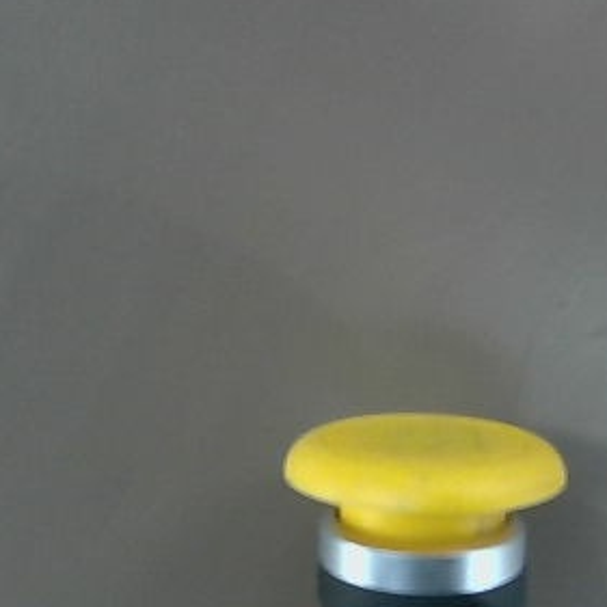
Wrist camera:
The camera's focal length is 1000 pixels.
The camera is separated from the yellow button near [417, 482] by 5.3in.
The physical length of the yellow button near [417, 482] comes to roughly 1.6in.
